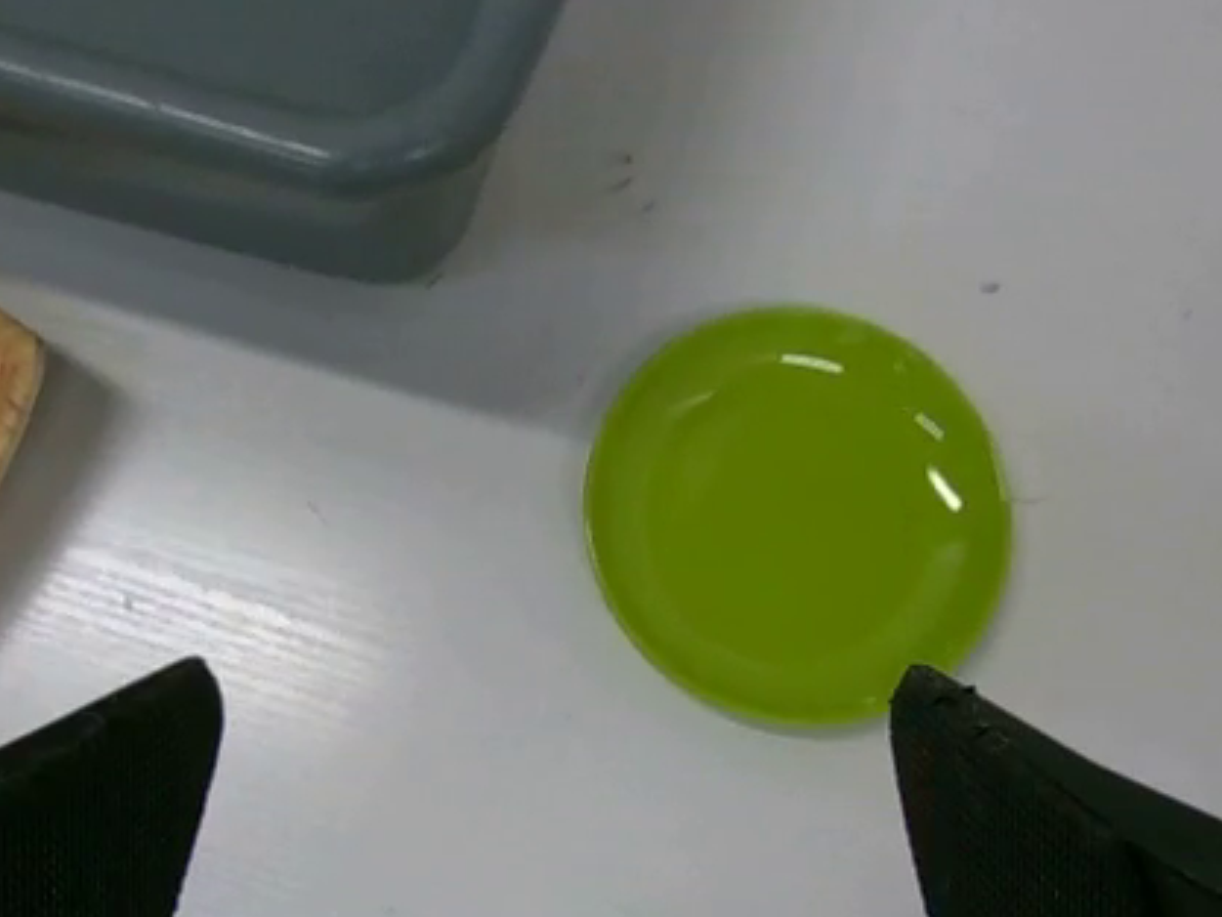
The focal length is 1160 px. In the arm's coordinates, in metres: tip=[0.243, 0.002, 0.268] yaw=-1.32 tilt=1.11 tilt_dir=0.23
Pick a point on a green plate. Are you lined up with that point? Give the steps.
Green plate: pixel (795, 496)
Spot straight below the gripper: (551, 768)
Error right in the image: about 0.085 m
Error up in the image: about 0.095 m
Image right, in the arm's axes = (cos(yaw), sin(yaw)) = (cos(-1.32), sin(-1.32)) = (0.248, -0.969)
Image up, in the arm's axes = (-sin(yaw), cos(yaw)) = (0.969, 0.248)
Move = error right * image right + error up * image up = 0.085 * (0.248, -0.969) + 0.095 * (0.969, 0.248) = (0.113, -0.059) m
Goal = tip + move = (0.243, 0.002) + (0.113, -0.059) = (0.356, -0.057) m
Length of the move = sqrt(0.113^2 + (-0.059)^2) = 0.127 m
Lined up (within 0.02 m)? 0.127 >= 0.02, so no
